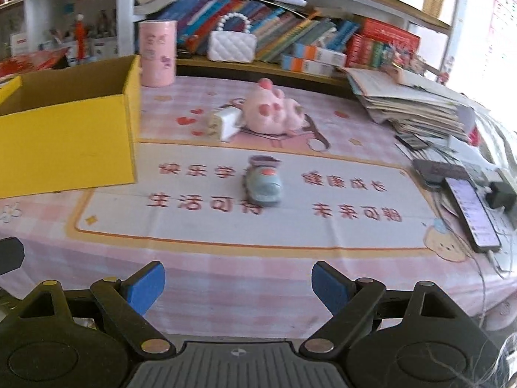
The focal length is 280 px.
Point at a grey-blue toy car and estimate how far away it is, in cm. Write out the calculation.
Position in the image: (262, 186)
Endpoints: (243, 181), (281, 181)
Apparent size = 281 - 243 = 38 px
Real size ≈ 4.5 cm
Distance from the camera = focal length × real size / apparent size = 280 × 4.5 / 38 = 33.2 cm
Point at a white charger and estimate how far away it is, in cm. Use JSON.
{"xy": [221, 124], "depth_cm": 41.4}
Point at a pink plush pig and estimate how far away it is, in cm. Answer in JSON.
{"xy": [274, 110], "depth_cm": 42.6}
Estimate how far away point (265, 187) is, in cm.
31.3
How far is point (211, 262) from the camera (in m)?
0.265
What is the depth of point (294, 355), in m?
0.052
